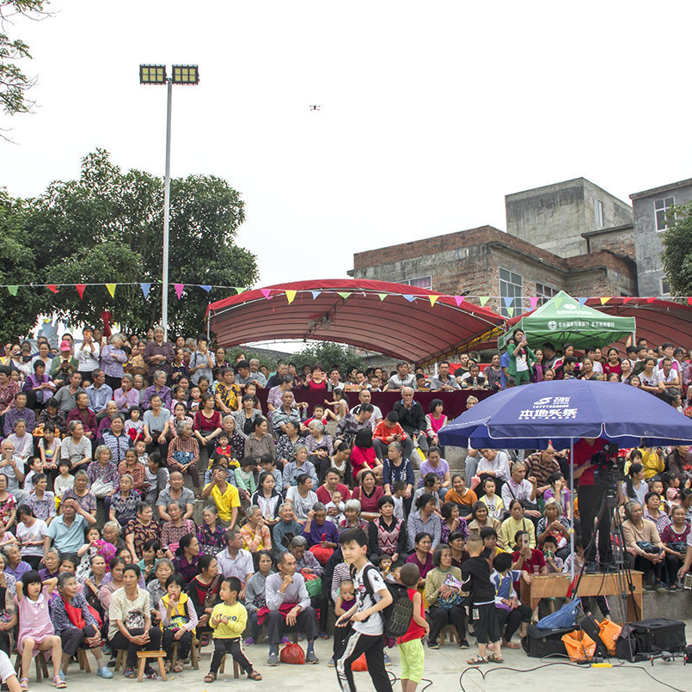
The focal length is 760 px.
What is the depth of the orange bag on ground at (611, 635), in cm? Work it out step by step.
Endpoints: (609, 619), (609, 654)
True span ≈ 36.2 cm
Span in the image = 654 - 619 = 35 px
Distance = focal length · true span / span in the image = 760 · 36.2 / 35 = 786.1 cm
